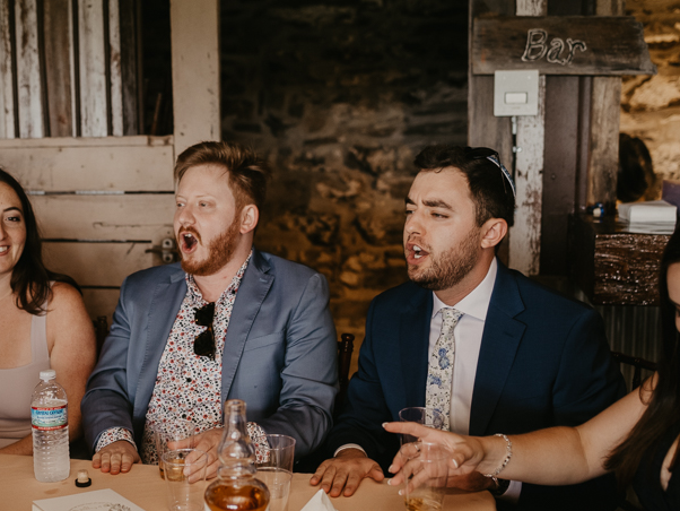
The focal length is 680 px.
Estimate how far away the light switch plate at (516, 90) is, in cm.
279.1
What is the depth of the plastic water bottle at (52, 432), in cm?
154.0
